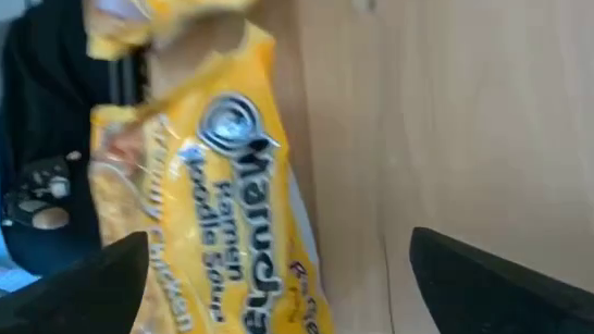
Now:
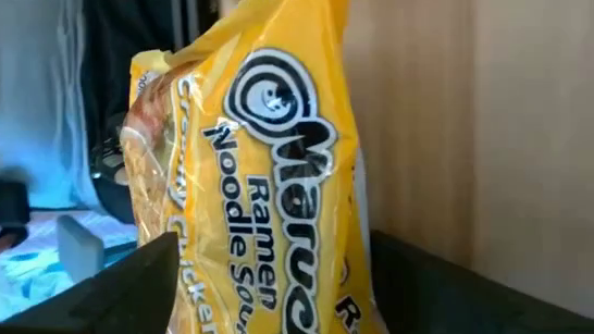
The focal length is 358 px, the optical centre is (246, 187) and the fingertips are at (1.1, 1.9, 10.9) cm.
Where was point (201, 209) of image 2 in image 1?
[176, 214]
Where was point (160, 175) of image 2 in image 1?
[137, 197]
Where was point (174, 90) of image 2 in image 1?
[147, 128]
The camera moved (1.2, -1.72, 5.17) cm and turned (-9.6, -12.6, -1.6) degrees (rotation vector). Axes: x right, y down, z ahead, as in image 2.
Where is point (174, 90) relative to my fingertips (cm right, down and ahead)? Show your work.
Match in image 1: (147, 128)
Lens distortion: small
Corrected for the turn = (147, 128) rotated by (9.6, 12.6, 1.6) degrees = (228, 65)
Disparity in x = 228 − 174 = 54 px
Pixels from centre = 228 − 246 = -18 px
Depth = (focal length × move right − pixels from centre × move ahead) ÷ disparity = (358 × 1.2 − (-18) × 5.17) ÷ 54 = (429.6 − (-93.06)) ÷ 54 = 522.66 ÷ 54 = 9.7 cm
Right of the camera = (x − centre x) × depth ÷ focal length = (174 − 246) × 9.7 ÷ 358 = -2.0 cm
Down from the camera = (y − centre y) × depth ÷ focal length = (90 − 187) × 9.7 ÷ 358 = -2.6 cm
Offset = (right, down, depth) − fingertips = (-2.0, -2.6, 9.7) − (1.1, 1.9, 10.9) = (-3.1, -4.5, -1.2) cm
Between the fingers? no
